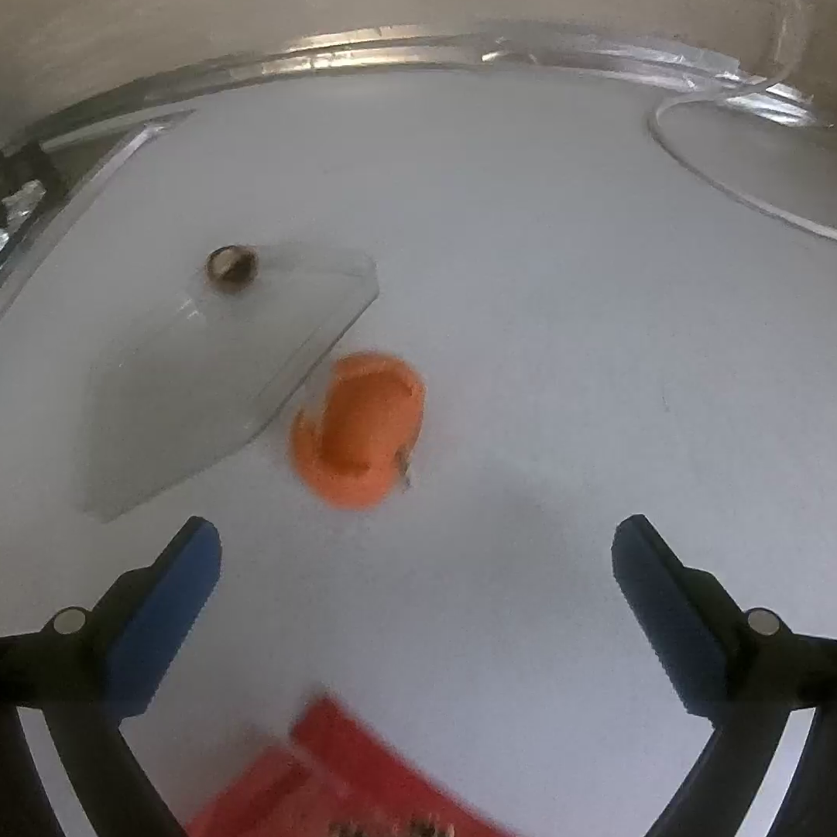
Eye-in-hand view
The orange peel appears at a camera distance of 13.5 centimeters.
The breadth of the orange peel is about 3.2 centimeters.
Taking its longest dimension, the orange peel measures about 4.7 centimeters.
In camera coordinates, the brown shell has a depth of 20.3 centimeters.
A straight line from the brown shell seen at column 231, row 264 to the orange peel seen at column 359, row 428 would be 11.8 centimeters long.
